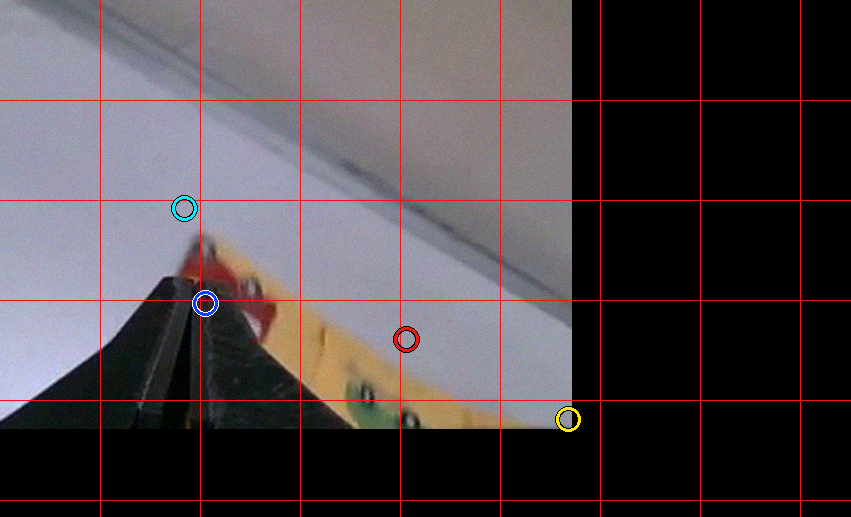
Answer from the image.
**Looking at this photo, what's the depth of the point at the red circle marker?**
70.7 cm

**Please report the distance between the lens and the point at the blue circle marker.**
12.8 cm

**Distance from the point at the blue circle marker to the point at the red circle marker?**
59.7 cm

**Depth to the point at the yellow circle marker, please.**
80.3 cm

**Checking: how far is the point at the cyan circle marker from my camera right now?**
61.2 cm

